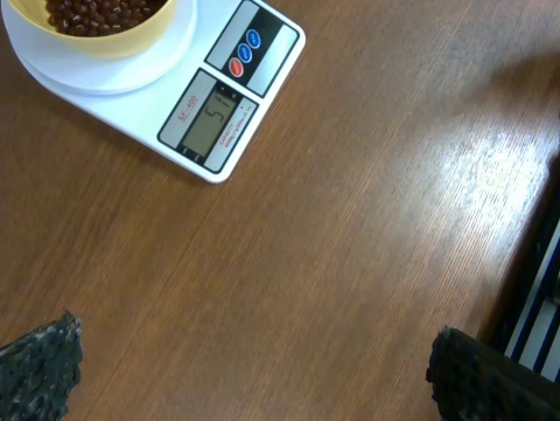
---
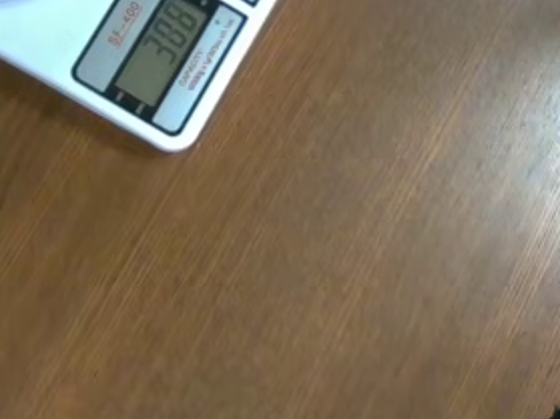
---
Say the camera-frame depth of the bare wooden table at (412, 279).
About 12.6 inches from the camera.
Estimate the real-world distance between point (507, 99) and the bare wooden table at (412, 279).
About 4.2 inches apart.
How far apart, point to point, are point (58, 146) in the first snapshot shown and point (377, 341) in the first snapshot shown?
They're about 11.9 inches apart.
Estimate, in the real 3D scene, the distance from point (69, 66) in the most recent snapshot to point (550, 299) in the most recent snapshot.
My estimate is 10.1 inches.
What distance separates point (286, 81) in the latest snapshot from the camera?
Approximately 12.6 inches.
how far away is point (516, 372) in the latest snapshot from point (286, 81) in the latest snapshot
Around 7.1 inches, point to point.
